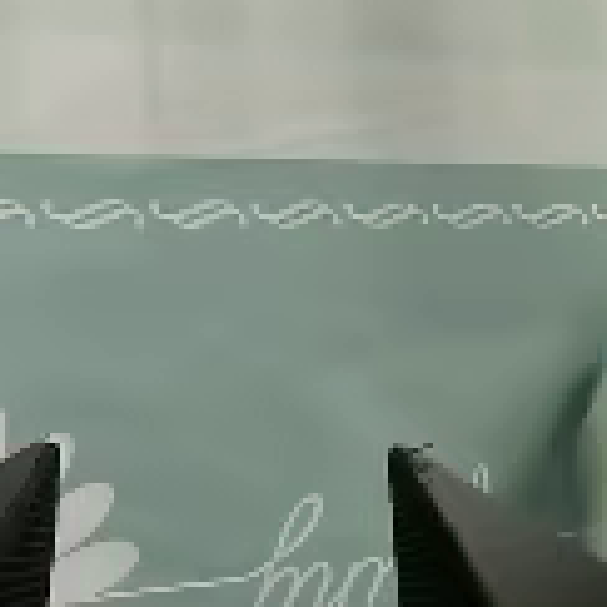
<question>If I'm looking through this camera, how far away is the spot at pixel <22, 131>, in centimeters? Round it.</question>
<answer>about 35 cm</answer>
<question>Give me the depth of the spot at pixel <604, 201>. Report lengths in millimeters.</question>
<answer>about 443 mm</answer>
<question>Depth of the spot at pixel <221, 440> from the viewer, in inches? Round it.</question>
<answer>about 14 in</answer>
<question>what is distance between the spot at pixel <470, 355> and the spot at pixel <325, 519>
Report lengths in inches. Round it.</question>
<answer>about 3 in</answer>
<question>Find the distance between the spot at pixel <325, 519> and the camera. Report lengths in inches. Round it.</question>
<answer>about 15 in</answer>
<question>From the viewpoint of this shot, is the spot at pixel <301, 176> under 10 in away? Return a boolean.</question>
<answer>false</answer>
